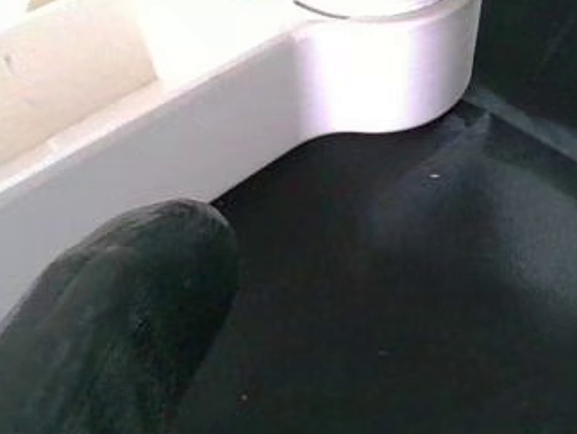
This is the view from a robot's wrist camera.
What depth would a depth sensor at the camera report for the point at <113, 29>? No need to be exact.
about 177 mm
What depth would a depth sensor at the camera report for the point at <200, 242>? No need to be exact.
about 90 mm
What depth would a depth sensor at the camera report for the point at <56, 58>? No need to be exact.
about 171 mm
